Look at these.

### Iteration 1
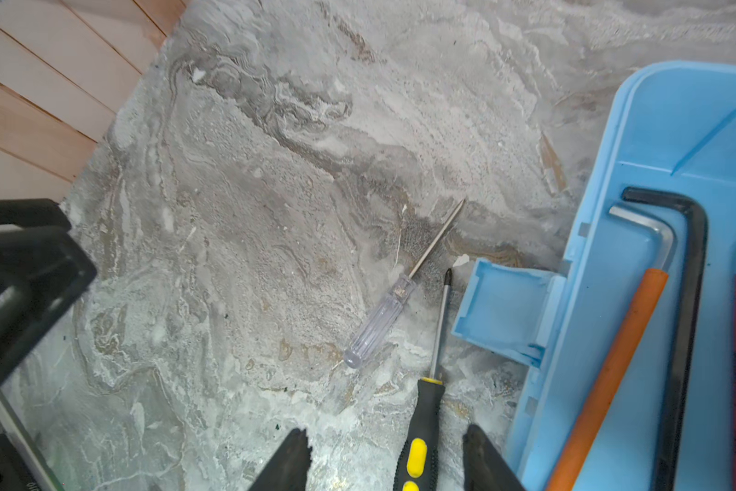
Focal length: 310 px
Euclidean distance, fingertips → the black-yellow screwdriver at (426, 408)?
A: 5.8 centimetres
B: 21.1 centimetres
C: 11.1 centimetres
C: 11.1 centimetres
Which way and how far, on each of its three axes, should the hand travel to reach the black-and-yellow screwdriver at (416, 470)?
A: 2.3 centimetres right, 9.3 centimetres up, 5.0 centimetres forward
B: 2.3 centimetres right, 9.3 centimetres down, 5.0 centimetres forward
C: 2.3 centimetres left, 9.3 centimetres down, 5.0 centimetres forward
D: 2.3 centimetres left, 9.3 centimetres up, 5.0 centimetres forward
B: 2.3 centimetres right, 9.3 centimetres down, 5.0 centimetres forward

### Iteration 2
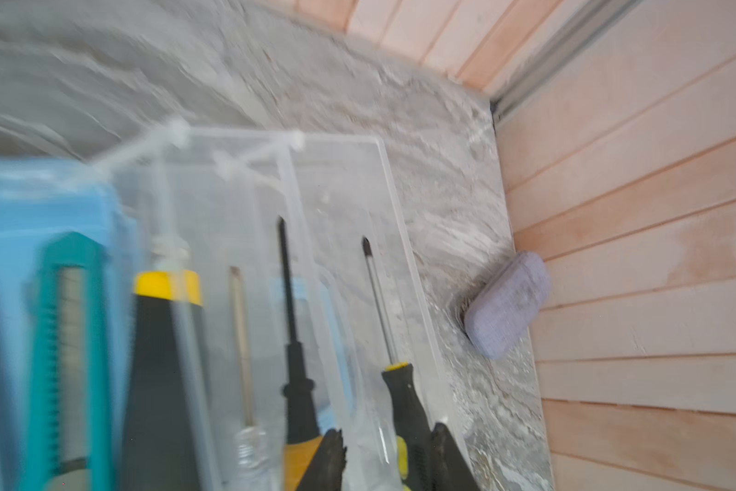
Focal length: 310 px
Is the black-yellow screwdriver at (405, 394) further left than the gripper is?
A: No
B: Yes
A: No
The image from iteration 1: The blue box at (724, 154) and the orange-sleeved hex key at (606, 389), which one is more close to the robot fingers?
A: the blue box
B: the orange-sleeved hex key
B: the orange-sleeved hex key
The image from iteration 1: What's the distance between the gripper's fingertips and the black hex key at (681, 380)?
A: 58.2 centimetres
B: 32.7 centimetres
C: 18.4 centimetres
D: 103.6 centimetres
C: 18.4 centimetres
